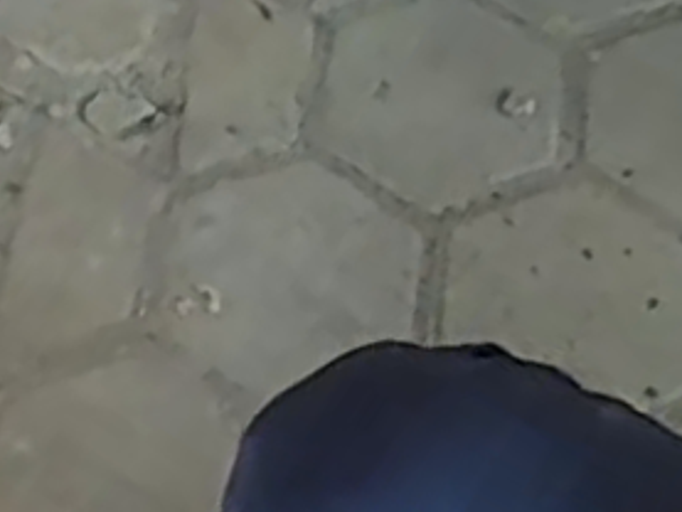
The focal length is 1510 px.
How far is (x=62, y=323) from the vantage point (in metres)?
1.075

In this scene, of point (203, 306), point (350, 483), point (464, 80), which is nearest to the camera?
point (350, 483)

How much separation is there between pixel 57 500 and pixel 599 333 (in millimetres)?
398

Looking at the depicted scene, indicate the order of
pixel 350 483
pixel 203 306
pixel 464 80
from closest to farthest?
1. pixel 350 483
2. pixel 203 306
3. pixel 464 80

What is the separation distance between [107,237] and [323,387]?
2.091 ft

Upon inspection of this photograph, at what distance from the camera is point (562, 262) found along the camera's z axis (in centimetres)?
111.7

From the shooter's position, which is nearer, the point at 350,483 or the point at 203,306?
the point at 350,483

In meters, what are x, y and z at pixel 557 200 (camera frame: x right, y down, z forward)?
(0.159, -0.041, 1.131)

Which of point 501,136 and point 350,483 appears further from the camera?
point 501,136

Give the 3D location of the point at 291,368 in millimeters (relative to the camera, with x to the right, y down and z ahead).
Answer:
(-35, 79, 1071)

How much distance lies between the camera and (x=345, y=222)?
1.125 metres

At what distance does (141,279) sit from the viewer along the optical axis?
108.6cm

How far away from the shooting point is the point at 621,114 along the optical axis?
1.167 meters

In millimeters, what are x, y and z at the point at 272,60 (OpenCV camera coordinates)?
(-54, -155, 1192)

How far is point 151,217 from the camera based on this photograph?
1.109 metres

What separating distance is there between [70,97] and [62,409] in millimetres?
263

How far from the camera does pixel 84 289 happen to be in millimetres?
1087

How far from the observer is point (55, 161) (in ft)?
3.771

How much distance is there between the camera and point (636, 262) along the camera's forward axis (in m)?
1.113

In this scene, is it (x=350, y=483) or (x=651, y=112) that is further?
(x=651, y=112)

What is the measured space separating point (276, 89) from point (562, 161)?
225 millimetres

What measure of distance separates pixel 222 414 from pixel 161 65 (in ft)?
0.975

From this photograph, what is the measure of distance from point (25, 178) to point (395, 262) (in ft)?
0.944
